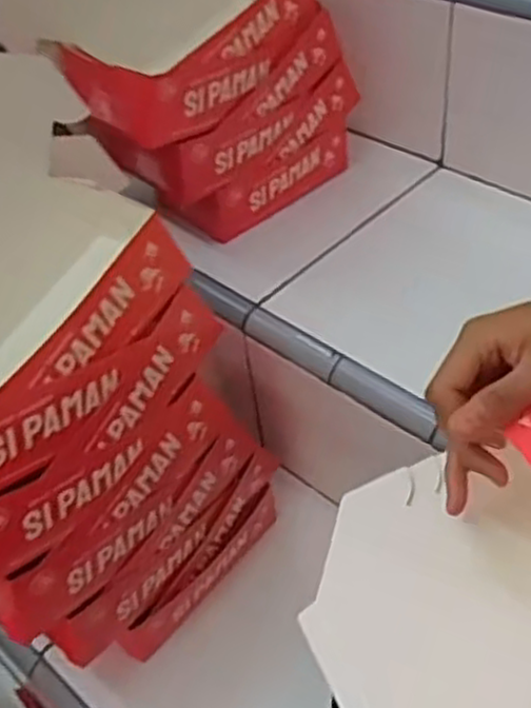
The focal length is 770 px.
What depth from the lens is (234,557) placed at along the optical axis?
2.261 feet

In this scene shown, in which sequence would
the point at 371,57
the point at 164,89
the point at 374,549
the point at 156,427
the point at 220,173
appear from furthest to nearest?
the point at 371,57, the point at 220,173, the point at 164,89, the point at 156,427, the point at 374,549

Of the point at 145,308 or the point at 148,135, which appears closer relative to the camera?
the point at 145,308

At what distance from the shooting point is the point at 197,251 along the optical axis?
724 millimetres

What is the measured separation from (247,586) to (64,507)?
0.24 m

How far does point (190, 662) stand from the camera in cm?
67.1

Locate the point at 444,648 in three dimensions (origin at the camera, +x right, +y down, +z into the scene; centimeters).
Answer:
(10.7, 17.6, 45.8)

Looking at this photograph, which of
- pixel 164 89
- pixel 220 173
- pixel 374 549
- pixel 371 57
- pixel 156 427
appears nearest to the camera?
pixel 374 549

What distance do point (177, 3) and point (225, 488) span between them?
0.44 metres

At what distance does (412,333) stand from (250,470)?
0.922ft

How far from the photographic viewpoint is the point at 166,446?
56.1 centimetres

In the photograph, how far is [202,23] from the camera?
2.403 ft

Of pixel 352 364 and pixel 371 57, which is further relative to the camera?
pixel 371 57

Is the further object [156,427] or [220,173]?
[220,173]

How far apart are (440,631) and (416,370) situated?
1.371ft

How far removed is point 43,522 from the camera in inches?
19.75

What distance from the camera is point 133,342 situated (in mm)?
508

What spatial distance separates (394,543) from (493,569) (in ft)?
0.21

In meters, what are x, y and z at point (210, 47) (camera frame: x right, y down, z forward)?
(-0.044, -0.244, 0.616)

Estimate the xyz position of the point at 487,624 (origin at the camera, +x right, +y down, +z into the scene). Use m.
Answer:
(0.135, 0.164, 0.464)

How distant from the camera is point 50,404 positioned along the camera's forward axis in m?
0.48

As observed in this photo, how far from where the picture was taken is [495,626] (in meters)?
0.46

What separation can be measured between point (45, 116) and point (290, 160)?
0.26 m
